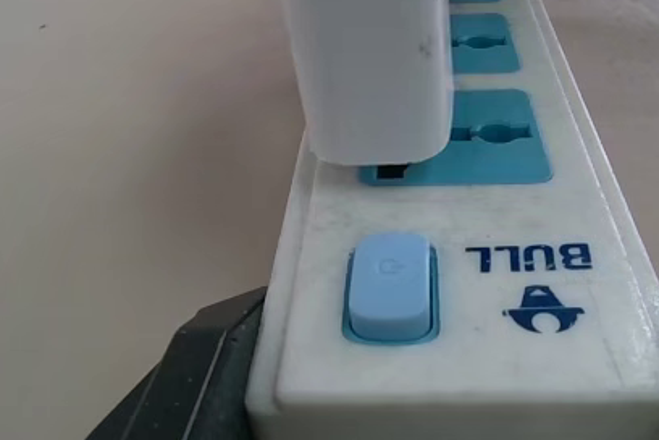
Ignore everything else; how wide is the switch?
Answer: 1.2cm.
